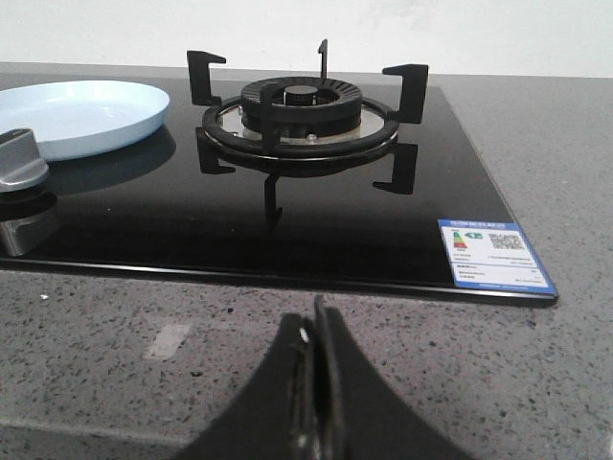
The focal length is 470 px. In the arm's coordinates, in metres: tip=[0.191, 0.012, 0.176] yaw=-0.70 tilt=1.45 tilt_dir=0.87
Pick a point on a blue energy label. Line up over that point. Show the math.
Blue energy label: at (493, 255)
Spot straight below the gripper: below the picture
Gap right in the picture ≈ 0.096 m
Gap up in the picture ≈ 0.125 m
Picture right, in the arm's axes = (cos(yaw), sin(yaw)) = (cos(-0.70), sin(-0.70)) = (0.765, -0.644)
Picture up, in the arm's axes = (-sin(yaw), cos(yaw)) = (0.644, 0.765)
Move = gap right · picture right + gap up · picture up = 0.096 · (0.765, -0.644) + 0.125 · (0.644, 0.765) = (0.154, 0.034) m
New position = tip + move = (0.191, 0.012) + (0.154, 0.034) = (0.345, 0.046) m
Distance to move = √(0.154² + 0.034²) = 0.158 m
Lined up before moving (within 0.02 m)? 0.158 ≥ 0.02, so no
